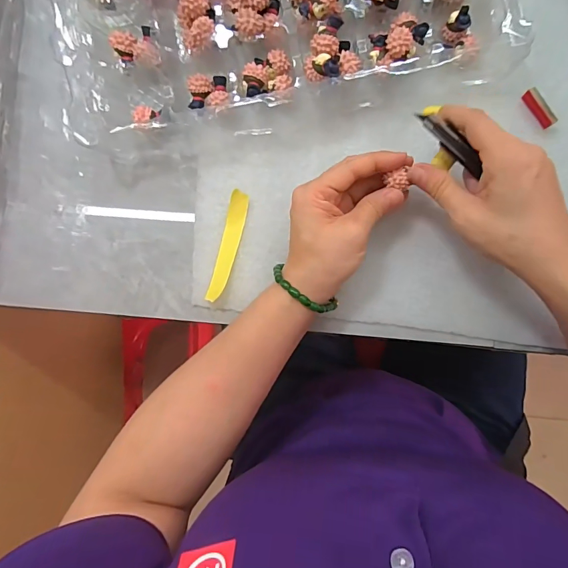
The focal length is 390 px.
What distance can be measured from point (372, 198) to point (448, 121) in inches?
2.83

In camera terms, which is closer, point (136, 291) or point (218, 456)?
point (218, 456)

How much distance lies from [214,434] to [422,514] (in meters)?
0.145

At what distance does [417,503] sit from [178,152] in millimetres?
312

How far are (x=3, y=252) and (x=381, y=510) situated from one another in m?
0.368

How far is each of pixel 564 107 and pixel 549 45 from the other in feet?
0.179

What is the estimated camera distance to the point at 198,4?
11.29 inches

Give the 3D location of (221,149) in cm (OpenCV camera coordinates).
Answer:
(-5.2, -11.7, 33.5)

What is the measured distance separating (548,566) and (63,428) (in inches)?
18.63

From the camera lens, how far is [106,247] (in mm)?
358

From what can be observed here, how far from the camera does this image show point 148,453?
0.925ft

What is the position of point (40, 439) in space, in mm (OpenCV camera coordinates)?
(-255, 161, 467)

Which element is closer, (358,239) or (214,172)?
(358,239)

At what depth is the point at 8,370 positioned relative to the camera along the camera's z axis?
442 millimetres

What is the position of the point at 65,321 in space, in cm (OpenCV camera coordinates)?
(-24.2, 3.9, 47.9)

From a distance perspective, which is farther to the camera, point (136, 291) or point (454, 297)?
point (136, 291)

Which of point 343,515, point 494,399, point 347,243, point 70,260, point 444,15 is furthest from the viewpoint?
point 494,399

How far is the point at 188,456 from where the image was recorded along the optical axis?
0.286m

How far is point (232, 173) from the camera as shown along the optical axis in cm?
33.4

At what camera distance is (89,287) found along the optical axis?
0.357 meters

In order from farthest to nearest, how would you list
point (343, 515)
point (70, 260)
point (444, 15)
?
point (70, 260), point (444, 15), point (343, 515)

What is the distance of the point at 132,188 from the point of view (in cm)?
35.6

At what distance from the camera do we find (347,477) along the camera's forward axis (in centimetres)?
25.3
